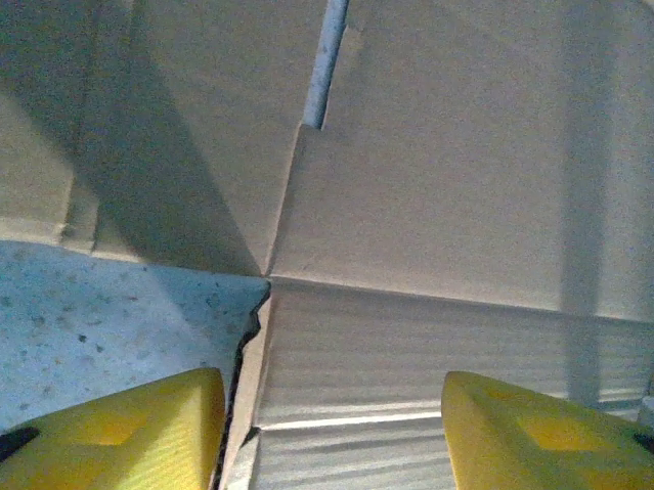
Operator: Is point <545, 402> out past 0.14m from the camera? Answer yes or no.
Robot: No.
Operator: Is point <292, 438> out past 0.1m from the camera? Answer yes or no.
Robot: Yes.
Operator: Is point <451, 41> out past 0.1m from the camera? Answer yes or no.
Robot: Yes.
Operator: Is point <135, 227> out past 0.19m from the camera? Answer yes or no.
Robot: No.
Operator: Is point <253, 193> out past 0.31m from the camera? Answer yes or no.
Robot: No.
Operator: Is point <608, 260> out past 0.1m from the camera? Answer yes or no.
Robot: Yes.
